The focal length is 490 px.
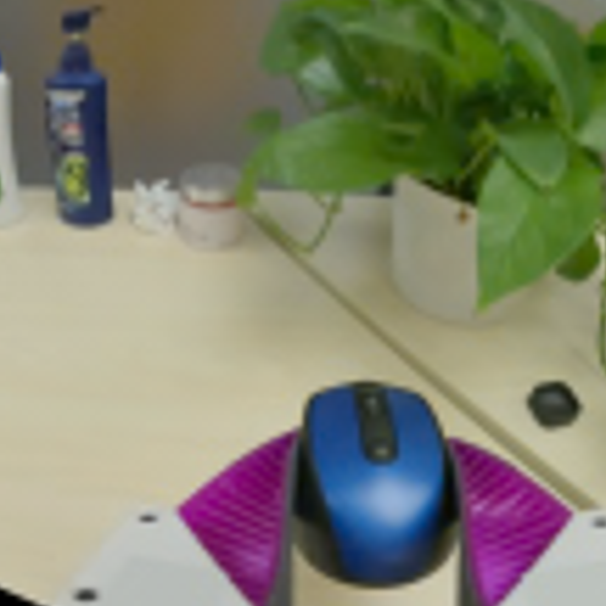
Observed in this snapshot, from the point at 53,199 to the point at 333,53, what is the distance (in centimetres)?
42.6

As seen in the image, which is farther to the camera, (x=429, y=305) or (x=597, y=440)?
(x=429, y=305)

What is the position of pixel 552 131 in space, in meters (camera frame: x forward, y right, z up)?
(0.262, 0.153, 0.105)

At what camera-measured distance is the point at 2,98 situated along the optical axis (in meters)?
0.42

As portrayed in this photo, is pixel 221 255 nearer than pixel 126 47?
Yes

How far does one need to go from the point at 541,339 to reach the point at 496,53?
286mm

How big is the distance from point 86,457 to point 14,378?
104 mm

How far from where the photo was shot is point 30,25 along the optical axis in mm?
531

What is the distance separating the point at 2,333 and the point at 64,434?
13.4 cm

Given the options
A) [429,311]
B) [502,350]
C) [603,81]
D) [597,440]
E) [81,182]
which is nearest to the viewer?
[603,81]

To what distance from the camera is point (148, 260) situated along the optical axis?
49.0 cm

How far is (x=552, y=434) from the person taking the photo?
1.152 feet

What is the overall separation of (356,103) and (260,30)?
341mm

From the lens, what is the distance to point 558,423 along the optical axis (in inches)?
13.90

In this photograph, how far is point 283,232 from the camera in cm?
55.6

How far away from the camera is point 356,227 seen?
584 millimetres

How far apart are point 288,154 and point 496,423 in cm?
25.8

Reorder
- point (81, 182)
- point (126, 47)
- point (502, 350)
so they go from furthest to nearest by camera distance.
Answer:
point (126, 47) > point (81, 182) > point (502, 350)

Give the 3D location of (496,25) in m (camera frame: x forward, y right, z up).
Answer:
(0.332, 0.153, 0.226)

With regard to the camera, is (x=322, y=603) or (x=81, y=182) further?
(x=81, y=182)

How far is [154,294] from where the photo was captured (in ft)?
1.48

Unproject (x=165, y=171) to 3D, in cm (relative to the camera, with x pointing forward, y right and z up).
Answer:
(69.3, -20.8, 19.0)

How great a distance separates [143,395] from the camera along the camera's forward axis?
0.36 meters
